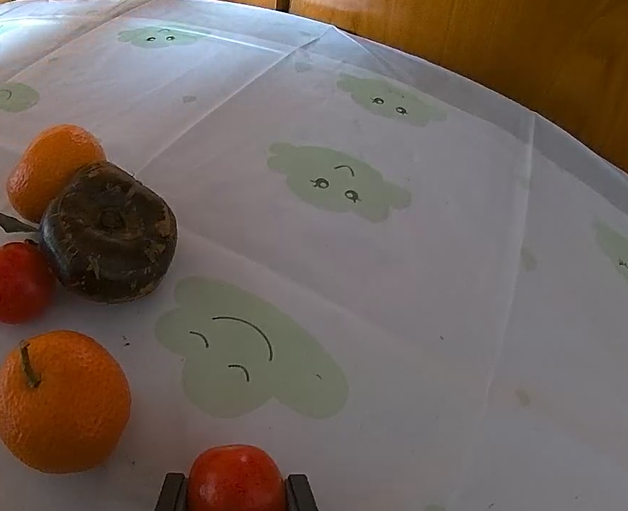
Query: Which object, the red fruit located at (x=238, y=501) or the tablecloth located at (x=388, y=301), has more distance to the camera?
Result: The tablecloth
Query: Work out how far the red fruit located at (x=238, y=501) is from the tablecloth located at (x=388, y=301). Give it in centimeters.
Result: ~9.5 centimeters
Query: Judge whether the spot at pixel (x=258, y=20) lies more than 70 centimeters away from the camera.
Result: No
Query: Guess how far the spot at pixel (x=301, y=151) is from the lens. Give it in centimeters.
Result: ~21.1 centimeters
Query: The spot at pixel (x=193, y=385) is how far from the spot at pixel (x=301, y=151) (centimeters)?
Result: ~12.8 centimeters
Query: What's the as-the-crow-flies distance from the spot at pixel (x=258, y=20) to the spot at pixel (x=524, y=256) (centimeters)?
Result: ~26.3 centimeters
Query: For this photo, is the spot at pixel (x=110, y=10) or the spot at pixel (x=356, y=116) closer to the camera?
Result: The spot at pixel (x=356, y=116)
